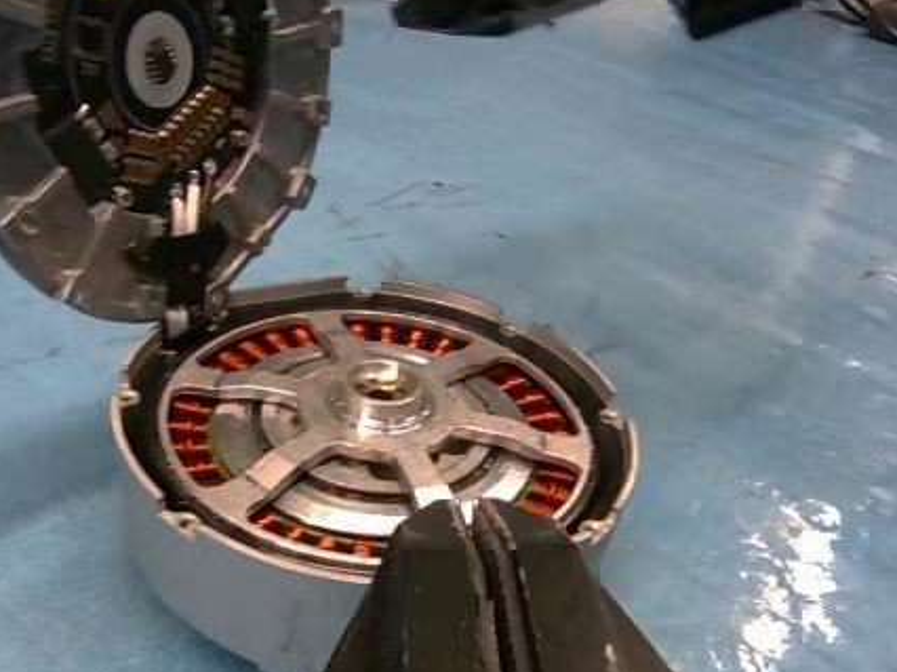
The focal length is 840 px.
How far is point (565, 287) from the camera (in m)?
0.281
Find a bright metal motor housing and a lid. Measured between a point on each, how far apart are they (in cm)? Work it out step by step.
Bright metal motor housing: pixel (283, 432), depth ≈ 14.2 cm
Lid: pixel (129, 91), depth ≈ 14.5 cm
Offset across the image ≈ 6.6 cm
Depth offset = 14.5 − 14.2 = 0.3 cm
Total distance = √(offset across the image² + depth offset²) = √(6.6² + 0.3²) = 6.6 cm
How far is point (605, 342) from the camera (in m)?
0.254
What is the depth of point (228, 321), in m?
0.174
